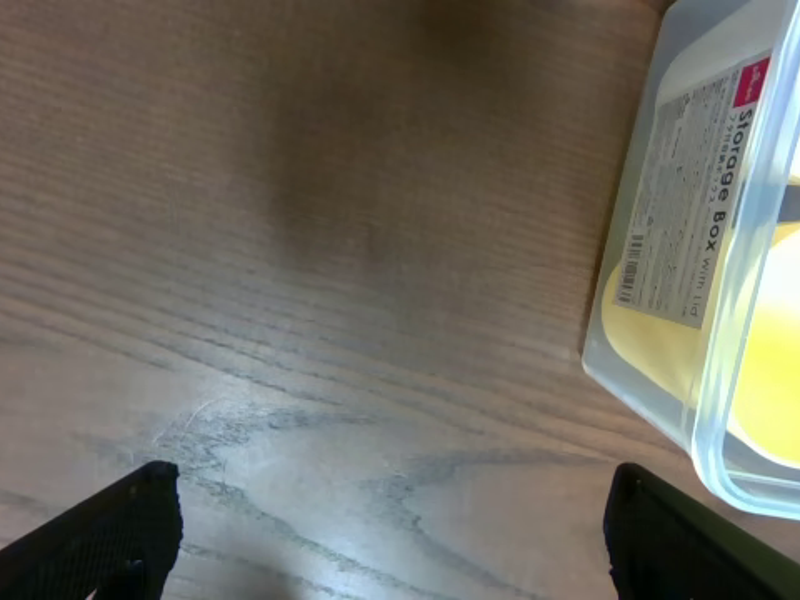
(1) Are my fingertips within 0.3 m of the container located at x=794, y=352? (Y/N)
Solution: Y.
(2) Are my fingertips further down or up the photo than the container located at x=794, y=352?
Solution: Down.
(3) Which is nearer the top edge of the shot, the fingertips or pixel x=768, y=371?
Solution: Pixel x=768, y=371.
